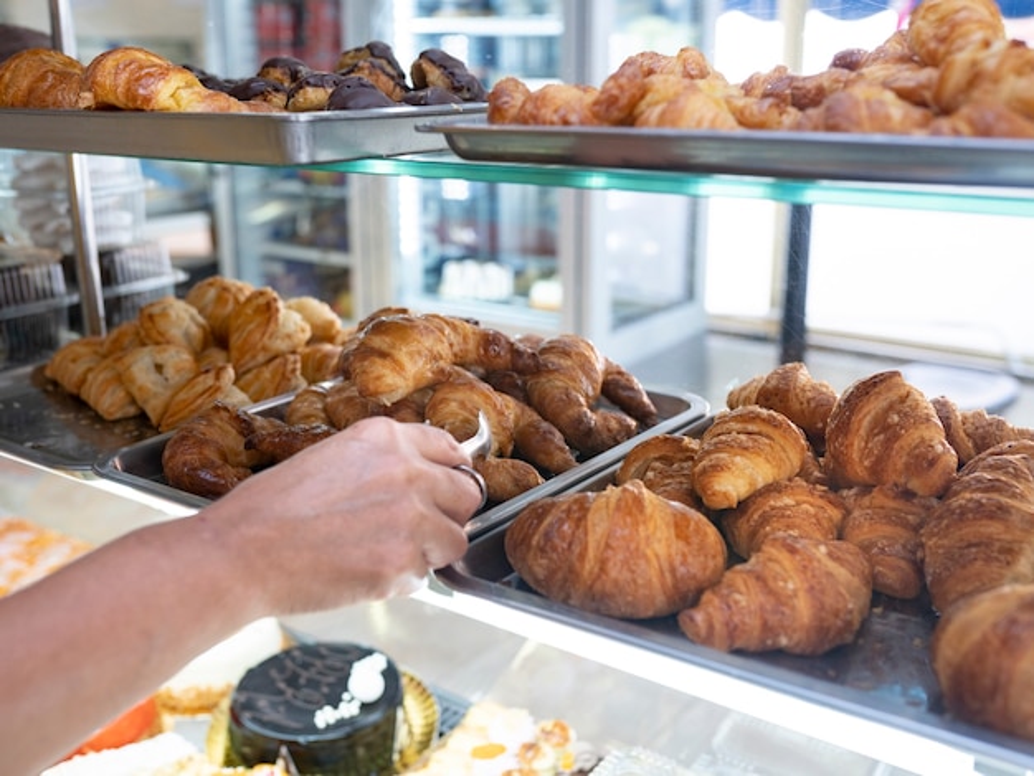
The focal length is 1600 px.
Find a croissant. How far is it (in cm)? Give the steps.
Pixel: (616, 552)
Edge pixels: (504, 542), (724, 562)
Apparent span = √((724 - 504)² + (562 - 542)²) = 221 px
True span ≈ 10.9 cm
Depth = focal length · true span / apparent span = 1600 · 10.9 / 221 = 78.9 cm
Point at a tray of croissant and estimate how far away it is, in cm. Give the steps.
Pixel: (420, 383)
Edge pixels: (98, 458), (697, 398)
Apparent span = √((697 - 98)² + (458 - 398)²) = 602 px
True span ≈ 37.1 cm
Depth = focal length · true span / apparent span = 1600 · 37.1 / 602 = 98.6 cm
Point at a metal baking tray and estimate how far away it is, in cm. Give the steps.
Pixel: (152, 476)
Edge pixels: (98, 471), (707, 411)
Apparent span = √((707 - 98)² + (471 - 411)²) = 612 px
True span ≈ 38.7 cm
Depth = focal length · true span / apparent span = 1600 · 38.7 / 612 = 101.2 cm
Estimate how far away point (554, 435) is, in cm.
95.9
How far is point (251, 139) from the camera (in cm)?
84.0
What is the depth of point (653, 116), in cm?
76.9
